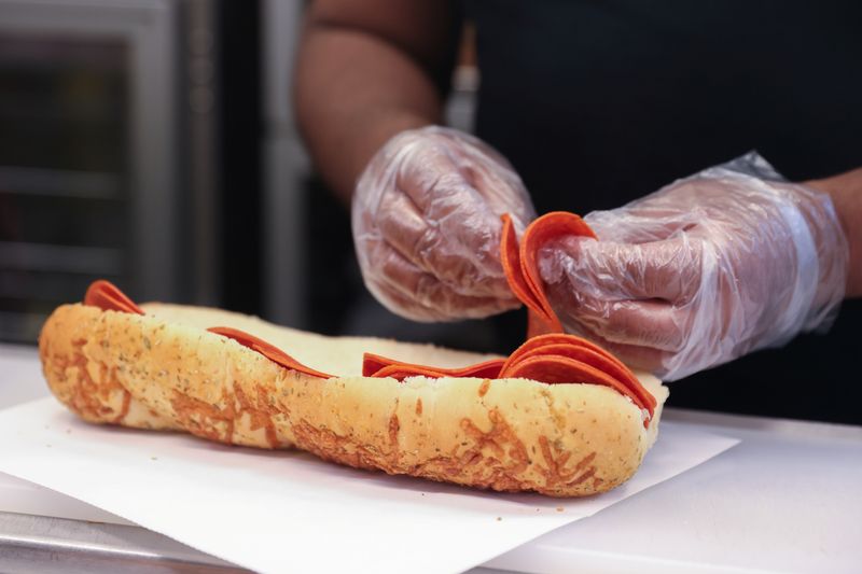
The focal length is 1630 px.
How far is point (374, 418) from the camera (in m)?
0.757
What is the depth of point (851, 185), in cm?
85.9
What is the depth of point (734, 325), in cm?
81.0
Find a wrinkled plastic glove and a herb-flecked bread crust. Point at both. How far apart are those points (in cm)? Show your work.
Wrinkled plastic glove: at (701, 269), depth ≈ 78.4 cm
Herb-flecked bread crust: at (341, 407), depth ≈ 76.5 cm
Offset across the image ≈ 18.5 cm
Depth offset = 78.4 − 76.5 = 1.9 cm
Total distance = √(offset across the image² + depth offset²) = √(18.5² + 1.9²) = 18.6 cm
